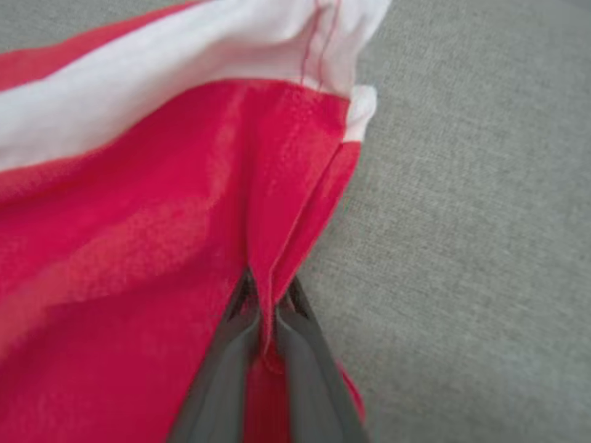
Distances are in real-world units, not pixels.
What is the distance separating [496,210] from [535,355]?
4.4cm

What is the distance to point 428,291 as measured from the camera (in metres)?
0.094

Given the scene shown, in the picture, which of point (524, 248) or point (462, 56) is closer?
point (524, 248)

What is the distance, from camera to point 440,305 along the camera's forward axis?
9.3cm

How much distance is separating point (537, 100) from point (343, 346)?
0.109 meters

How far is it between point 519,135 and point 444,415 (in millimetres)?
94

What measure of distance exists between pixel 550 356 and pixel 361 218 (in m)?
0.066

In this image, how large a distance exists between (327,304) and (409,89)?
0.083 meters

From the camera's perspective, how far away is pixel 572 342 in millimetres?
89

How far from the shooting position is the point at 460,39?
0.413ft

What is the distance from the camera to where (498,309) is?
9.2 centimetres

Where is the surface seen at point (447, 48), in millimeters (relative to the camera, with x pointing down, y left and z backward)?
(-65, -57, -124)

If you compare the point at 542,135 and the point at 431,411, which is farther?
the point at 542,135

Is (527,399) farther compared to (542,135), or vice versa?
(542,135)

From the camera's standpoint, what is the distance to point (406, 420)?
8.3cm

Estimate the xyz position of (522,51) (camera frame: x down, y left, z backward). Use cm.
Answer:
(-6.3, -8.5, -12.4)

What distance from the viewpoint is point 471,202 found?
103 millimetres

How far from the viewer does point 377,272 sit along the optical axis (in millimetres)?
96

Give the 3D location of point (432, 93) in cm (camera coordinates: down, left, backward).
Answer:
(-4.5, -4.9, -11.7)

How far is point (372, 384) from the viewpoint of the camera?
0.086 m
